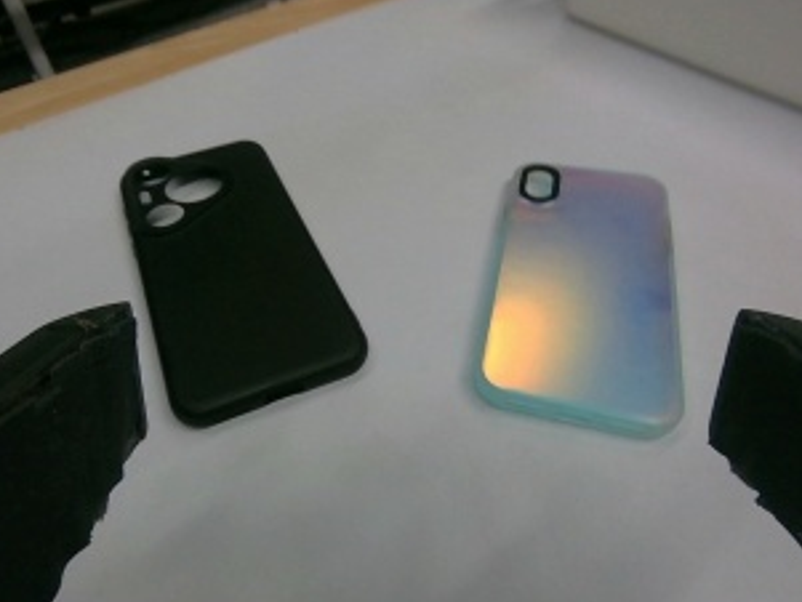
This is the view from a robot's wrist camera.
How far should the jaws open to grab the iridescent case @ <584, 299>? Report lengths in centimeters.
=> ~7.8 cm.
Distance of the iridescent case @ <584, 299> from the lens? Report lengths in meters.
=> ~0.247 m.
